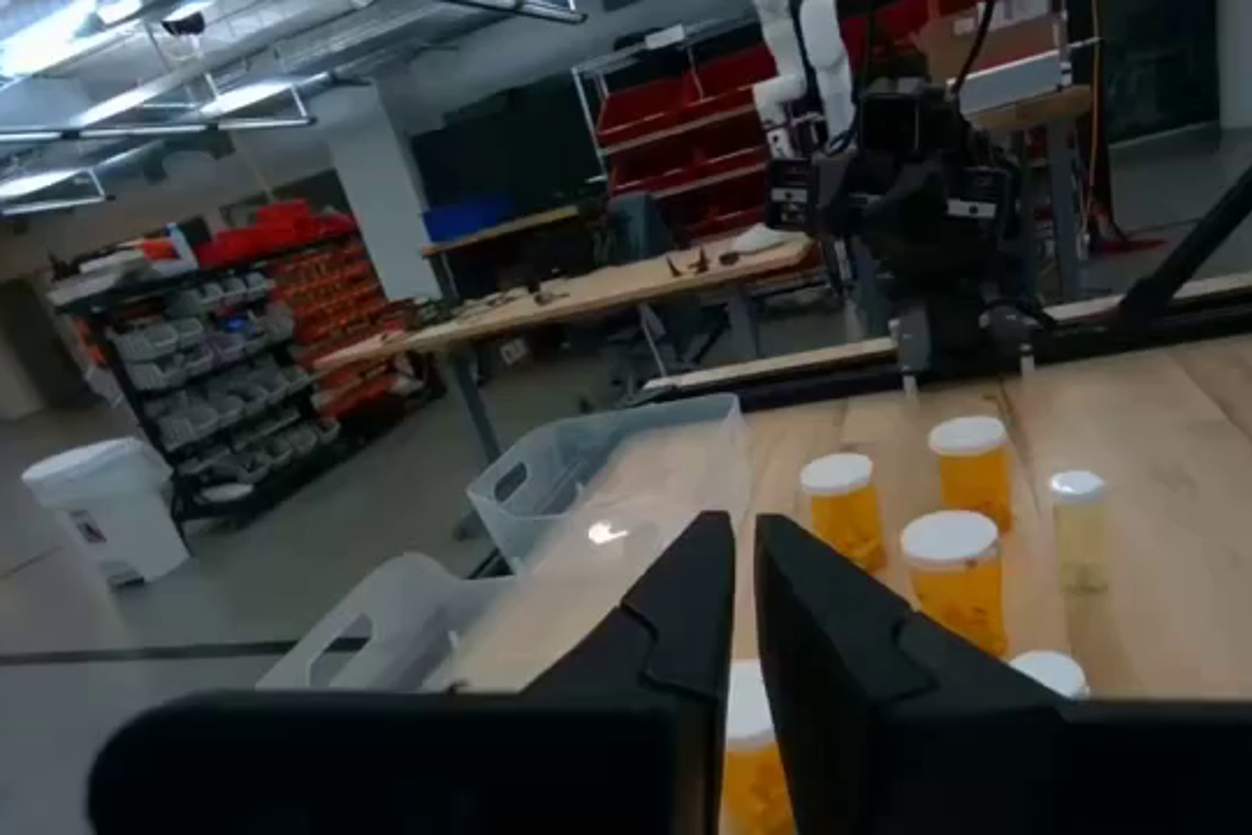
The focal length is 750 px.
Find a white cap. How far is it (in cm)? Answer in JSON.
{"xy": [838, 474], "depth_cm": 46.0}
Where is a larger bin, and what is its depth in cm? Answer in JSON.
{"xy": [96, 483], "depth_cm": 315.1}
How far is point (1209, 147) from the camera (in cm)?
468.4
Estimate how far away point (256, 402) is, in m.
3.894
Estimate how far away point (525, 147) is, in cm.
462.7
